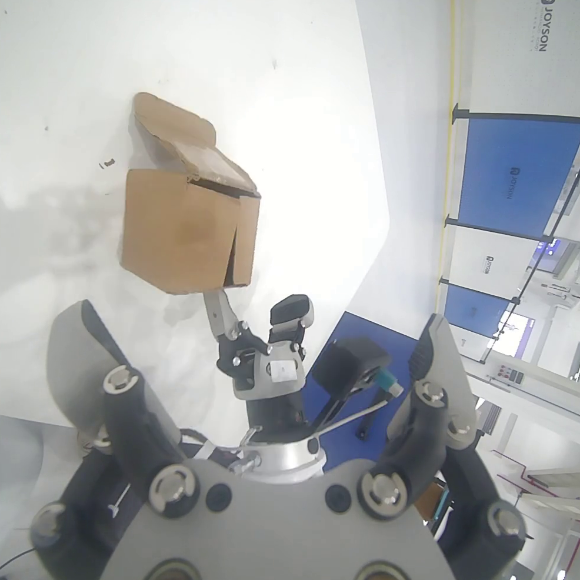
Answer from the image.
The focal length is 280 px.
If x were measured rightward from the left edge, which of the white wall panel at pixel (540, 28) and the image centre would have the higher x, the object or the centre?
the object
For the longest reach from an image edge to the blue panels at pixel (506, 168), should the arm enter from the left or right edge?
left
Which one, the white wall panel at pixel (540, 28) or the sticker at pixel (282, 370), is not the leftmost of the two?
the white wall panel
In Hebrew reading order, which of the sticker at pixel (282, 370) or the blue panels at pixel (506, 168) would be read last?
the sticker
If the image is covered over from the bottom upward, is the sticker at pixel (282, 370) hidden before the white wall panel at pixel (540, 28)?
yes
In a depth image where larger numbers mean farther from the camera, which would have the smaller value, the white wall panel at pixel (540, 28) or the sticker at pixel (282, 370)?
the sticker
